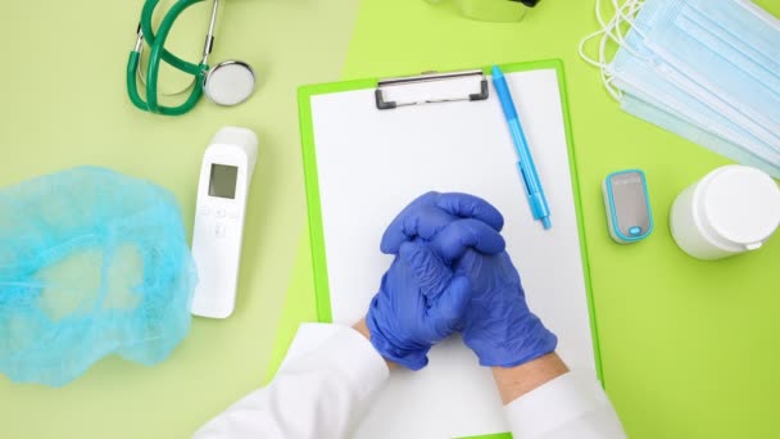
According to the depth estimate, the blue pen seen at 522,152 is 33.6 inches from the camera.
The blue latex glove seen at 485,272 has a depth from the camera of 30.4 inches.
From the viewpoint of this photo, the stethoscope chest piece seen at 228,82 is 34.0 inches away.
